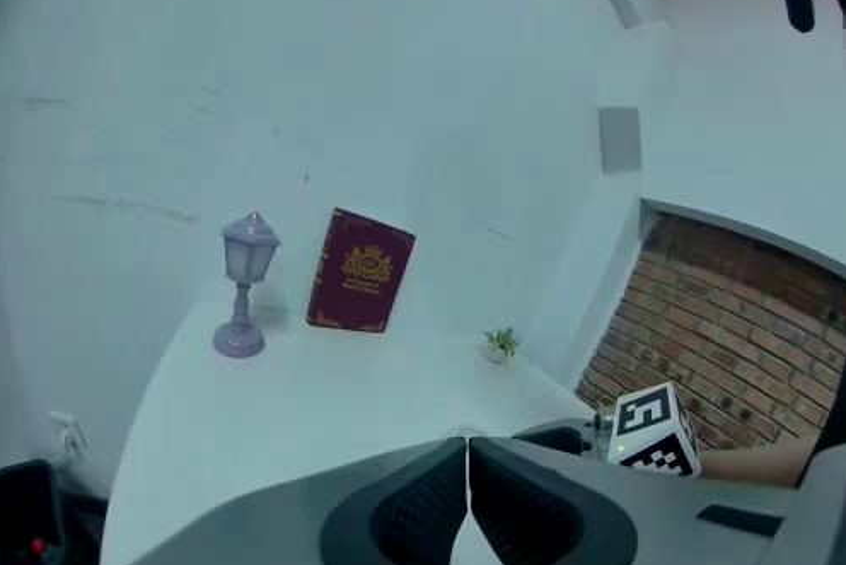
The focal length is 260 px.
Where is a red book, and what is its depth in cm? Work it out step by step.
Pixel: (364, 256)
Endpoints: (319, 265), (398, 287)
Apparent size = √((398 − 319)² + (287 − 265)²) = 82 px
True size ≈ 15.8 cm
Distance = focal length × true size / apparent size = 260 × 15.8 / 82 = 50.1 cm
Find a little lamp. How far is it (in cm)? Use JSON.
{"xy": [249, 238], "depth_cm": 24.5}
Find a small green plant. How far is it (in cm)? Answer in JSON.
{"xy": [500, 338], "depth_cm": 62.1}
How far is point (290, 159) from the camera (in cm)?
34.8
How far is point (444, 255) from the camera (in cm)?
59.9
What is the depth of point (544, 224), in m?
0.75
